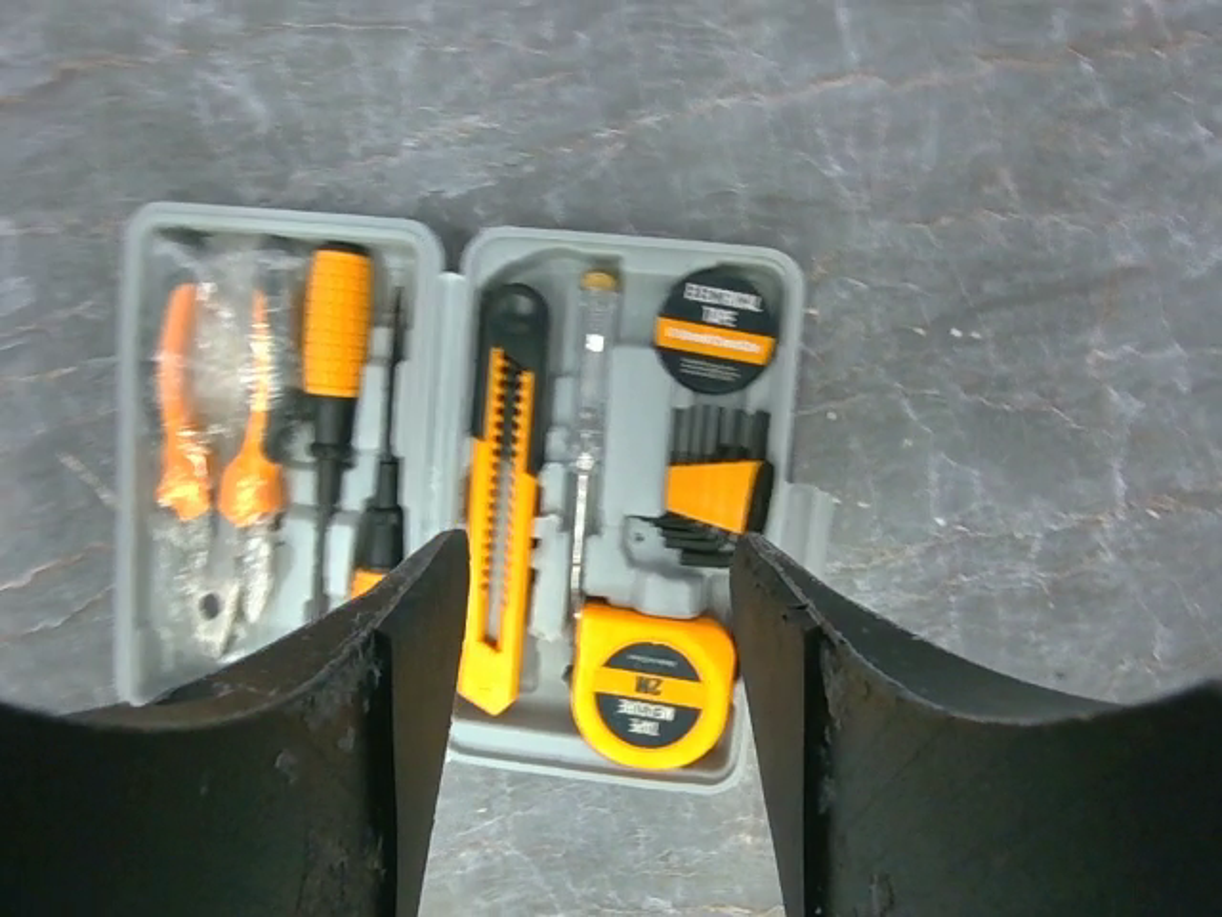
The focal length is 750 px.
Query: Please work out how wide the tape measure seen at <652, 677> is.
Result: 2.3 inches
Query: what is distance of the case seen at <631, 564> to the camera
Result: 11.1 inches
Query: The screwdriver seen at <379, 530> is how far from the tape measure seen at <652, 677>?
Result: 4.6 inches
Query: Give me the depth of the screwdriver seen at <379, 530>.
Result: 11.1 inches
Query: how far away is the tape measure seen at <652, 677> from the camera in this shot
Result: 10.8 inches
